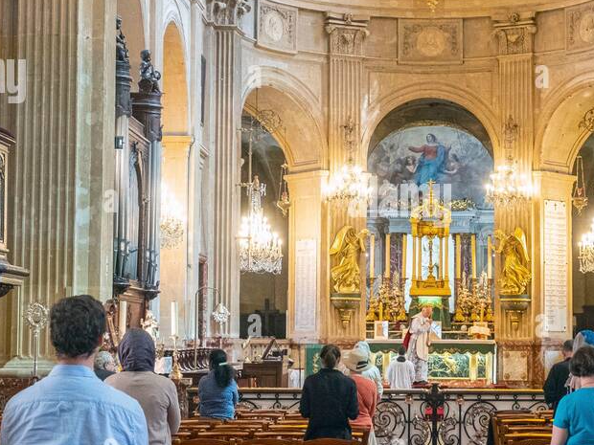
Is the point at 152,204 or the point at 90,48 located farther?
the point at 152,204

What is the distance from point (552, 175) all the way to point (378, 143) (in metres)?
6.20

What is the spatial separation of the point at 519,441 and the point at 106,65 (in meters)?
8.22

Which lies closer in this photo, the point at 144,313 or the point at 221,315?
the point at 144,313

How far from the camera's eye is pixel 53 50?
16.5 m

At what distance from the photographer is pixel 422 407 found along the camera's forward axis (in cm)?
1809

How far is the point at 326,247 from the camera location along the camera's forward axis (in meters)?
31.5

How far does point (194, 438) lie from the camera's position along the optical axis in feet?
38.5

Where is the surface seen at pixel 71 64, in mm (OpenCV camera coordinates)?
(-2909, -2045, 16479)

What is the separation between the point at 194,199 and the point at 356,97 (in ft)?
26.3

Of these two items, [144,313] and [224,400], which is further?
[144,313]

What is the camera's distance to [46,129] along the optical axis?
16.5 meters

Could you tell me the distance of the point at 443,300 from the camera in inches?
1299

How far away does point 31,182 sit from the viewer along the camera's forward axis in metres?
16.3

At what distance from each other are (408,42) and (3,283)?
77.9 ft

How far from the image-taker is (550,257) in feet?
103

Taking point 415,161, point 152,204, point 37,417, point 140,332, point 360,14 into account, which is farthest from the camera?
point 415,161

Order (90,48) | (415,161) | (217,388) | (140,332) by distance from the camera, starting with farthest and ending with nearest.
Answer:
(415,161), (90,48), (217,388), (140,332)

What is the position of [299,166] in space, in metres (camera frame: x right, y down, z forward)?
(0.07, -1.46, 32.33)

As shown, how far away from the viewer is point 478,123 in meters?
34.8

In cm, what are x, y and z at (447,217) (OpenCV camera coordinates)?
(404, -13, 3320)

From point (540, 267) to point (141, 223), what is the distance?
47.0 ft

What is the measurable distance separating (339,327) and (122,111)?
14539mm
